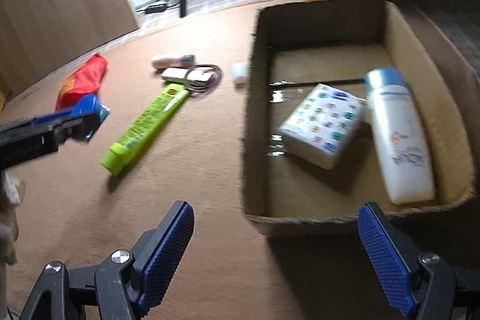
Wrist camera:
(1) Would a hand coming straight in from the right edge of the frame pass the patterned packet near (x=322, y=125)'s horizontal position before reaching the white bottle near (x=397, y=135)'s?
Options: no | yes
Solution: no
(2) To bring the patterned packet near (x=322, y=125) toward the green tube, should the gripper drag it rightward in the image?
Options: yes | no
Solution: no
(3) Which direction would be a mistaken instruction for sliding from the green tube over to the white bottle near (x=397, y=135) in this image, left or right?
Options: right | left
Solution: left
